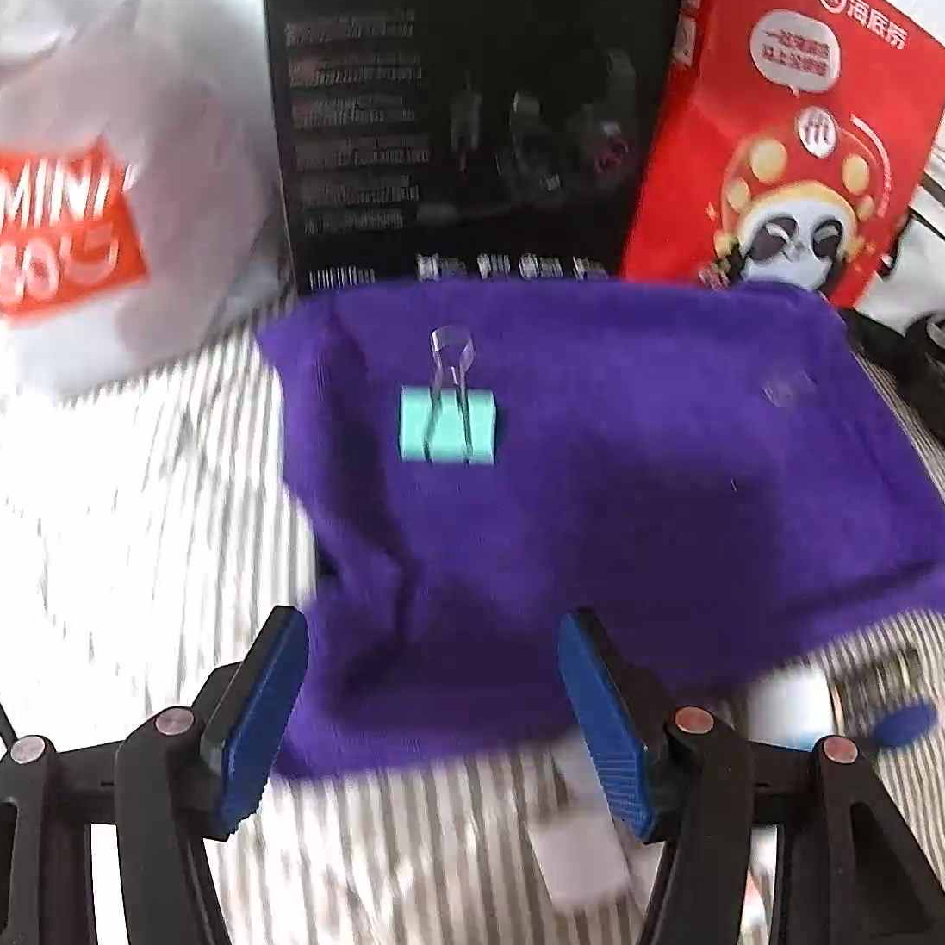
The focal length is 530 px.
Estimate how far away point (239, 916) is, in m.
0.13
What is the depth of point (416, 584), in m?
0.20
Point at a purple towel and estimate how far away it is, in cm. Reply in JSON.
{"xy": [702, 472], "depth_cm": 23.9}
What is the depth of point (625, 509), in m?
0.23
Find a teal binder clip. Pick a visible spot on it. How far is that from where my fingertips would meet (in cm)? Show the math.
Where the fingertips would meet: at (431, 618), depth ≈ 13.1 cm
Teal binder clip: at (444, 422), depth ≈ 23.3 cm
Forward = object depth − fingertip depth = 23.3 − 13.1 = 10.2 cm
Right of the fingertips ≈ 0.5 cm
Down from the fingertips ≈ -6.1 cm
Distance = √(forward² + right² + down²) = √(10.2² + 0.5² + (-6.1)²) = 11.9 cm
